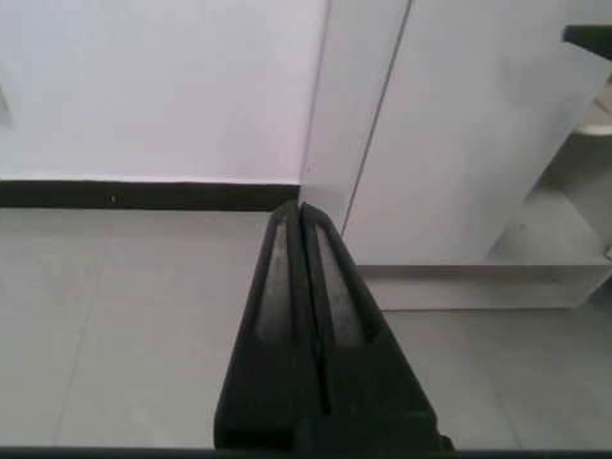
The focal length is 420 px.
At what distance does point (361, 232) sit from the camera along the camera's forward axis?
1.648 feet

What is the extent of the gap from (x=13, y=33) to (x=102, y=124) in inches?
5.91

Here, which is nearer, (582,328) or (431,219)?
(431,219)

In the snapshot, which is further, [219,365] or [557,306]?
[557,306]

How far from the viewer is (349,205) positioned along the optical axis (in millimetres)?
469

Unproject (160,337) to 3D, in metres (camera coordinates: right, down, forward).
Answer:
(-0.200, 0.147, 0.550)

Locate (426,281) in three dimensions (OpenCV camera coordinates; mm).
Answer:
(185, 81, 673)

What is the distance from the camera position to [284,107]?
616mm

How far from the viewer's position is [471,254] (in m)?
0.57

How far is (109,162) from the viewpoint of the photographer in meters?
0.63

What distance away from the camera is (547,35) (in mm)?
367

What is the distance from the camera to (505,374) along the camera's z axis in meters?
0.61

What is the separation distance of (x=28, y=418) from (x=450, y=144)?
558 mm

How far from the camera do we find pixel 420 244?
537 millimetres

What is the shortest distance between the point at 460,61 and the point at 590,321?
0.55m

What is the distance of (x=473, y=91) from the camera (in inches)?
15.42

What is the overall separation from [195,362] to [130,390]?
86 mm

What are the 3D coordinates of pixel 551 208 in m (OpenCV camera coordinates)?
(0.367, -0.032, 0.665)

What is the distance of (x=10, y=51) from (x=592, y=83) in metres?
0.65

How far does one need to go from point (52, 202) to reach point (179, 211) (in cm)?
20.5

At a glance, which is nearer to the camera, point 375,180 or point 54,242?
point 375,180
